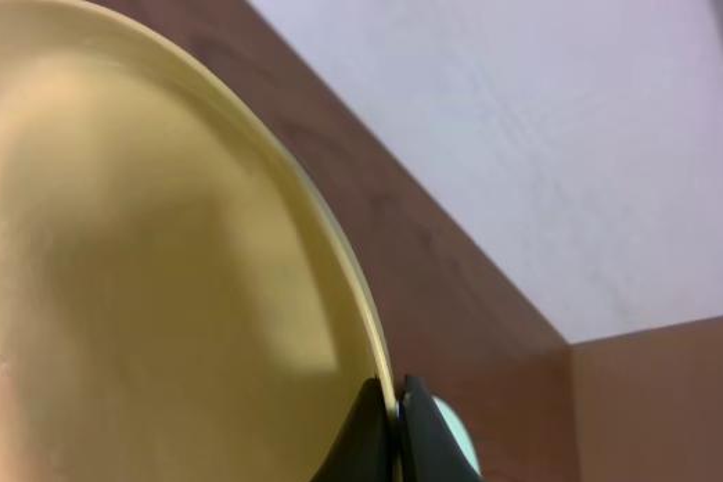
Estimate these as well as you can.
How far must the jaws travel forward to reach the level of the yellow plate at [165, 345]? Roughly is fine. Tell me briefly.
Around 32 mm forward.
In the photo, does the yellow plate appear to the left of the hand? Answer yes or no.
Yes.
